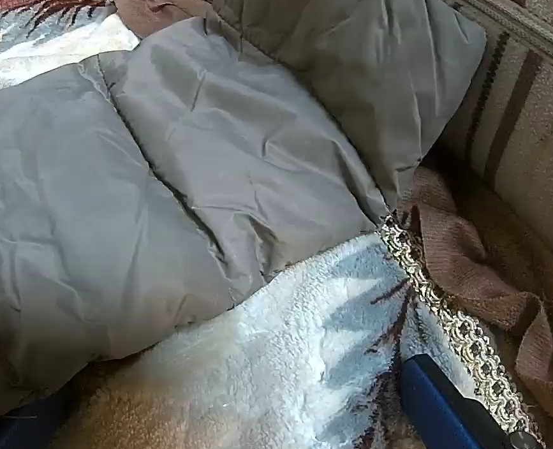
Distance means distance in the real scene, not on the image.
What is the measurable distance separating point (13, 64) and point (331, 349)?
239 millimetres

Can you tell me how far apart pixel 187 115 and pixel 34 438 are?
4.55 inches

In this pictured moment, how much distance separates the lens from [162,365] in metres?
0.104

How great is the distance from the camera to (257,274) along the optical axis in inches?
4.75

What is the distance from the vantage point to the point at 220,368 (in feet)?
0.348

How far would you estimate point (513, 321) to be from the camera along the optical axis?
0.114 meters

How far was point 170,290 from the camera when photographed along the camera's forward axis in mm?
104

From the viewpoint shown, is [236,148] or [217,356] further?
[236,148]

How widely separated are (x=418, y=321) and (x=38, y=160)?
0.138 meters

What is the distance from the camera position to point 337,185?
0.138 m

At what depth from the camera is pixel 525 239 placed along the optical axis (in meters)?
0.124

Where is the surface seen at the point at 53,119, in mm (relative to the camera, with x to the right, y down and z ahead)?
(-83, -41, 127)

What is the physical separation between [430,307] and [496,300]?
0.082 feet

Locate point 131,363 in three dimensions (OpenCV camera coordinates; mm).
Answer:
(-41, 40, 102)

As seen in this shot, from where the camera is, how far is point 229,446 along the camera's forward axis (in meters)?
0.092

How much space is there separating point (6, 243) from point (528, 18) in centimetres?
17.4

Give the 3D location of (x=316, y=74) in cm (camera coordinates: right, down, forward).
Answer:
(1.6, -5.6, 13.9)

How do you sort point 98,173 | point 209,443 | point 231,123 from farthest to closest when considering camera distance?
1. point 231,123
2. point 98,173
3. point 209,443

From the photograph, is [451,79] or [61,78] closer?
[451,79]

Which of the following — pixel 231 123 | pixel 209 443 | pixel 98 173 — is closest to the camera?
pixel 209 443

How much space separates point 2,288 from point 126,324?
0.036 m

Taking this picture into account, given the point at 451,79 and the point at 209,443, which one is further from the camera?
the point at 451,79

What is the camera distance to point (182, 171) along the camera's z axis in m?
0.122
